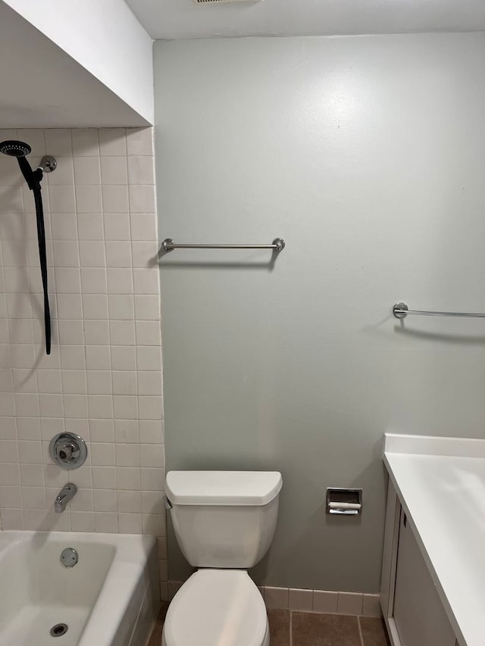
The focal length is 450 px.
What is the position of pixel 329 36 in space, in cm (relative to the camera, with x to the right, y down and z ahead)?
(30, -98, 153)

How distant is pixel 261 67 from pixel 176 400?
128cm

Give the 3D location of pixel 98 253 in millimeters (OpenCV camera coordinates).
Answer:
(-552, -267, 1706)

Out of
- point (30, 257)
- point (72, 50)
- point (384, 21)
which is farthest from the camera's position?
point (30, 257)

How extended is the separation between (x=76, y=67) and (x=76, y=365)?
3.65 ft

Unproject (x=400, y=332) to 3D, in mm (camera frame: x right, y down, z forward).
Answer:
(600, 37, 1694)

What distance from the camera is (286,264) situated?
1.68 m

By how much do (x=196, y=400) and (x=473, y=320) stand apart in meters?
1.10

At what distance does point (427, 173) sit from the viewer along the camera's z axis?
158 centimetres

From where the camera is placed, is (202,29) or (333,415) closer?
(202,29)

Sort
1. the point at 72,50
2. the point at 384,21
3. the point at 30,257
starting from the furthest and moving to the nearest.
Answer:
1. the point at 30,257
2. the point at 384,21
3. the point at 72,50

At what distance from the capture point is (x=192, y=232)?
168 cm

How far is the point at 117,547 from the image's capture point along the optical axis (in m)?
1.84

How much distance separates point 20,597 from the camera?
1838 mm

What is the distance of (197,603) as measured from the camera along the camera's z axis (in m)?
1.51

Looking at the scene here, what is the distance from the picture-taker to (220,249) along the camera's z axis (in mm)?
1685

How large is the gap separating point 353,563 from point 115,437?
1139 mm

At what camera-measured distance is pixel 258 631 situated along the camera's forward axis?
4.56 feet

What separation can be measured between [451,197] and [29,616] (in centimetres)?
231

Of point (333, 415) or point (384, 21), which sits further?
point (333, 415)

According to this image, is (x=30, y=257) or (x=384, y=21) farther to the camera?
(x=30, y=257)

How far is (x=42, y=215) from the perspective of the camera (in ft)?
5.33

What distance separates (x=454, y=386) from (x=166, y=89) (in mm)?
1535
